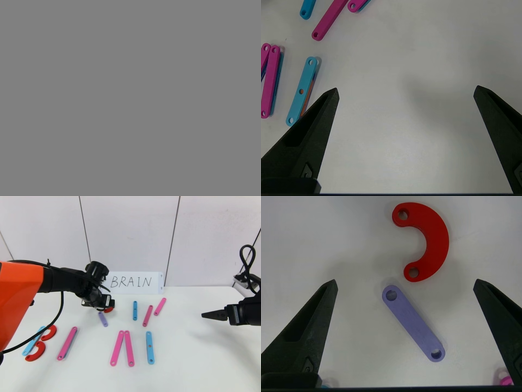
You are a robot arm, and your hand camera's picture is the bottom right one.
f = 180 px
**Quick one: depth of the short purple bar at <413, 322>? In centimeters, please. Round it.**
Somewhere near 16 centimeters.

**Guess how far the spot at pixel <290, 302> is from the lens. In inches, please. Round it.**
The camera is 7 inches from the spot at pixel <290, 302>.

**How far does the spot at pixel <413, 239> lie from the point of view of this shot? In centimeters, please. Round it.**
Around 16 centimeters.

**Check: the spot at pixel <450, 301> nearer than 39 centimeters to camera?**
Yep.

